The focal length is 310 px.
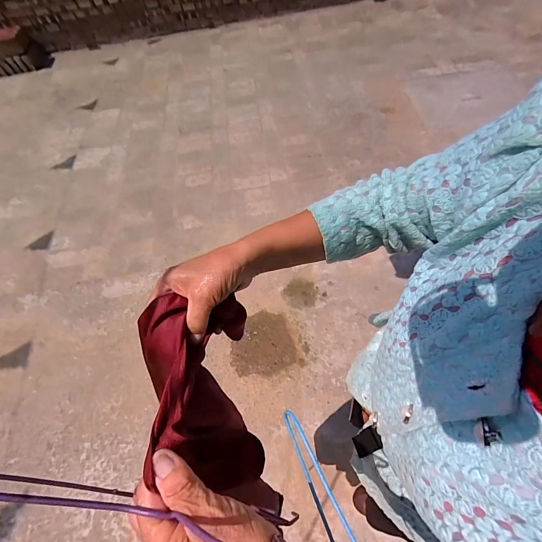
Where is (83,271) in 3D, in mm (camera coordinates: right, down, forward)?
(-927, 6, 1603)

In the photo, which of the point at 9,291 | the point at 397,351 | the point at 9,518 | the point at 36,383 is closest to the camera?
the point at 397,351

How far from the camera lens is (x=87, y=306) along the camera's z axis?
58.86 inches

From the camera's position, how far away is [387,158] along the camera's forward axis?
1652 mm

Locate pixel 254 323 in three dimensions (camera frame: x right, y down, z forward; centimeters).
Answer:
(-6.8, 23.6, 138.0)

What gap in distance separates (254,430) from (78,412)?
707 millimetres

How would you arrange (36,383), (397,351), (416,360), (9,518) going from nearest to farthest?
1. (416,360)
2. (397,351)
3. (9,518)
4. (36,383)

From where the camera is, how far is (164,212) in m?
1.781

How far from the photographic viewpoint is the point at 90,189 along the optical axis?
1.865 m

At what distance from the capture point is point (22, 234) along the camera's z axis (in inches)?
71.03

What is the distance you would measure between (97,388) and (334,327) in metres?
1.015

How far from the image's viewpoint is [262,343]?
51.96 inches

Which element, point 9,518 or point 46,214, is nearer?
point 9,518

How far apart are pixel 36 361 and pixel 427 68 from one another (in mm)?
2980

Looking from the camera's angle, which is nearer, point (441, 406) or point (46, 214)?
point (441, 406)

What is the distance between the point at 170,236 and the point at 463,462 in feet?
5.274

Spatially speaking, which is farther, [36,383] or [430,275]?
[36,383]

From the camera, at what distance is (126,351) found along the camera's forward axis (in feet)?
4.475

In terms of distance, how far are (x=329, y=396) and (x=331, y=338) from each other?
0.758 ft

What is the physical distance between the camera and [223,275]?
1.022 feet

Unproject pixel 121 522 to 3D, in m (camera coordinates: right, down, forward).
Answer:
(-0.498, 0.847, 1.039)

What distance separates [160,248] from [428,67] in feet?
7.625

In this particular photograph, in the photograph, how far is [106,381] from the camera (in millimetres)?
1320
